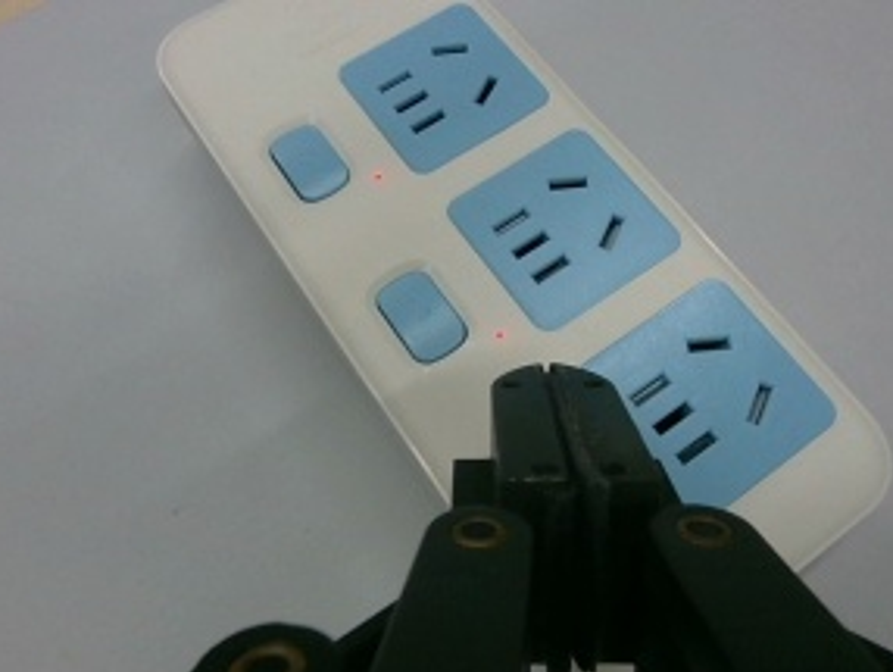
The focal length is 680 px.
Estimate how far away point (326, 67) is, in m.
0.15
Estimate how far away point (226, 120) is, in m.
0.14
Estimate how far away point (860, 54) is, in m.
0.19
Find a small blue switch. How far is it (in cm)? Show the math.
Position in the image: (423, 317)
Endpoints: (397, 335), (445, 300)
Span in the image = √((445 − 397)² + (335 − 300)²) = 59 px
Actual span ≈ 1.1 cm
Depth = focal length × actual span / span in the image = 680 × 1.1 / 59 = 12.7 cm
